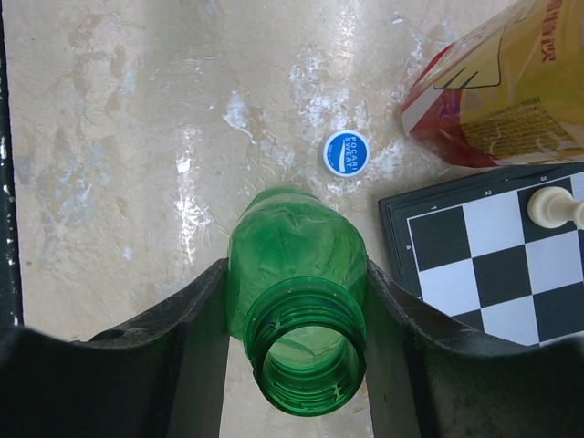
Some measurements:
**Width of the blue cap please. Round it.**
3 cm

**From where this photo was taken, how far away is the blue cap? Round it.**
22 cm

